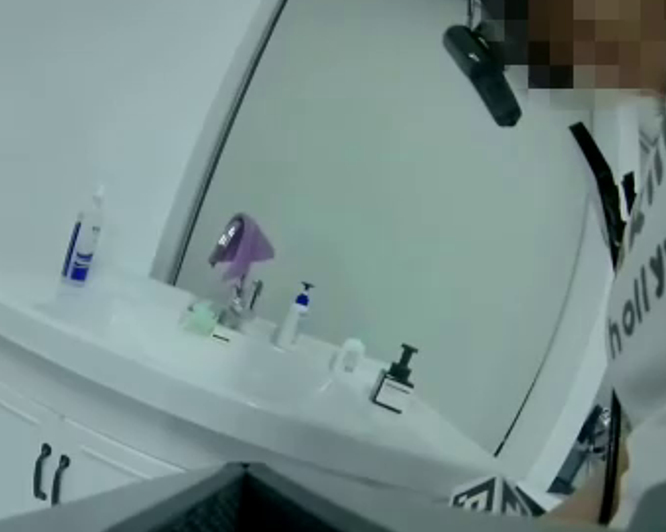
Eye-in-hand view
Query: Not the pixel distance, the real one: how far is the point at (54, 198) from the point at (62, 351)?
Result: 74.9 cm.
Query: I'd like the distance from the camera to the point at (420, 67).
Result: 114.8 cm.
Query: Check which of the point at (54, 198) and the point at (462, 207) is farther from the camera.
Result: The point at (462, 207).
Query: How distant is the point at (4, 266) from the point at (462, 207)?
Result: 139.6 cm.
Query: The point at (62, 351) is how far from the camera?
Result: 23.9 cm.
